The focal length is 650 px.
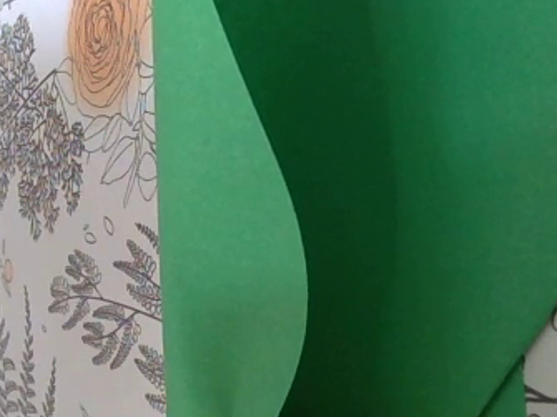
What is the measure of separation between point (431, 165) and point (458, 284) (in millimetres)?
14

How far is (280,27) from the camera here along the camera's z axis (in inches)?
3.55

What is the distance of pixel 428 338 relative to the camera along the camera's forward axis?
7.8cm

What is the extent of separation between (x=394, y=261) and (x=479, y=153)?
0.67 inches

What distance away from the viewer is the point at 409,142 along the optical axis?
0.081 meters

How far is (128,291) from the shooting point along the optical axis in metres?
0.138

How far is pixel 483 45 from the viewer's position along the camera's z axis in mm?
73

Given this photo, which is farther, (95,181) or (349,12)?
(95,181)

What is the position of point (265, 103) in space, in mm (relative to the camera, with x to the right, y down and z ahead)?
(-2, -15, 91)

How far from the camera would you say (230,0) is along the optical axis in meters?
0.093

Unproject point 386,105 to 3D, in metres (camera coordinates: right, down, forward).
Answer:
(0.013, -0.013, 0.083)

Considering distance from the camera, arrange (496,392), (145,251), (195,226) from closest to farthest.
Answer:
(496,392) < (195,226) < (145,251)

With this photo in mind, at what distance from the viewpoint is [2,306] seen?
20.3cm

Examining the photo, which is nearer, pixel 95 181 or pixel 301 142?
pixel 301 142

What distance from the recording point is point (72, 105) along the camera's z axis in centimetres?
16.1

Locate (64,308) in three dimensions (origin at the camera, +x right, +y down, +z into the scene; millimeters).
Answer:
(-56, 26, 165)

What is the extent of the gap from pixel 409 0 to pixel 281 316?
4.2 centimetres

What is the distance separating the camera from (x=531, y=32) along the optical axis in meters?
0.069

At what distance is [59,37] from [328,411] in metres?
0.126

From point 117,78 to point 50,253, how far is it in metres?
0.056

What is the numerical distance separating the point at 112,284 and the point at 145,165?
3.0 centimetres

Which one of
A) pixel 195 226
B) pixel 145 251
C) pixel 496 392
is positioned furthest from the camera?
pixel 145 251
